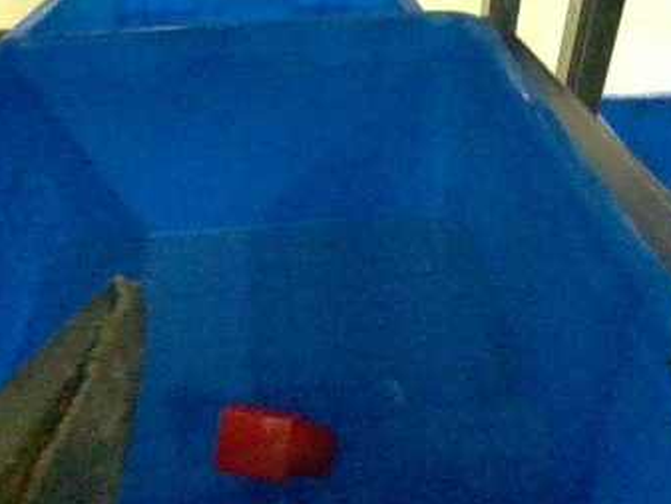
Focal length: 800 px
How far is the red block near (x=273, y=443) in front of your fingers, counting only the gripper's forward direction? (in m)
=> 0.188
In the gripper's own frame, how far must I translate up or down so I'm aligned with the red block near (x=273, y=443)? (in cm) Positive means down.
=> 25.2
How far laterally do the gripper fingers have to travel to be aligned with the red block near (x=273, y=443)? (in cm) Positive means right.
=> -3.7
